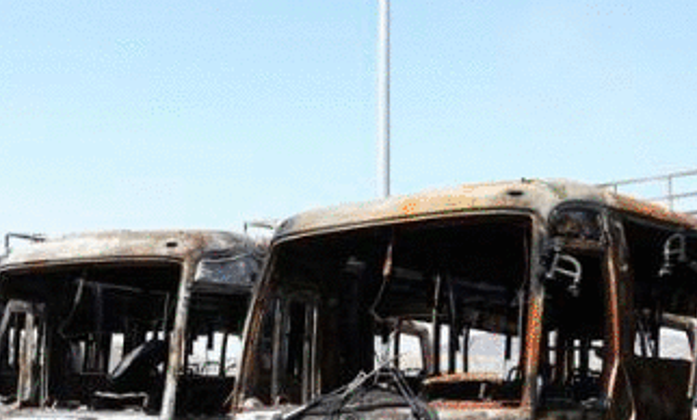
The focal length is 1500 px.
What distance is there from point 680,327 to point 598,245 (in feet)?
6.48

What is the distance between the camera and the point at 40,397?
12.5 metres

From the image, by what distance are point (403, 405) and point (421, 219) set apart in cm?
118

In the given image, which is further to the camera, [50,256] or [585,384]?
[50,256]

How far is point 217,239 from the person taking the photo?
37.5 feet

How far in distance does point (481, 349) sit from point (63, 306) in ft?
12.3

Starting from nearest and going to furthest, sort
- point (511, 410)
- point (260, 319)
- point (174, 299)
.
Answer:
point (511, 410) < point (260, 319) < point (174, 299)

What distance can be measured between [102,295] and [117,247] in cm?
139

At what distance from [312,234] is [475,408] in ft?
6.07

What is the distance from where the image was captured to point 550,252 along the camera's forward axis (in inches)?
346

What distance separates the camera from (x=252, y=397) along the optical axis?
33.1 feet

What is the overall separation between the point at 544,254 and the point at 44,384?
544 cm

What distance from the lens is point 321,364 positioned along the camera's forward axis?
10791mm

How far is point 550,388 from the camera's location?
30.8ft

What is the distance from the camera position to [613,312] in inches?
353

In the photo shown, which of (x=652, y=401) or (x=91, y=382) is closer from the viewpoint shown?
(x=652, y=401)

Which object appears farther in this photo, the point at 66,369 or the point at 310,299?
the point at 66,369

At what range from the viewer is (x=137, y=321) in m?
12.9

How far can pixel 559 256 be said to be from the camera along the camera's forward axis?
880cm

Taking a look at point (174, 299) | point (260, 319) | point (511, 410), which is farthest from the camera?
point (174, 299)

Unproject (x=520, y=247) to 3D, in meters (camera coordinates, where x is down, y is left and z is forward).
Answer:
(0.26, -1.16, 10.39)

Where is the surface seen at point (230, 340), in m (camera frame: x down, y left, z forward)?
(1.08, 0.97, 12.37)

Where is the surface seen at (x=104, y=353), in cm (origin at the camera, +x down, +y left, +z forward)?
(125, 211, 1288)
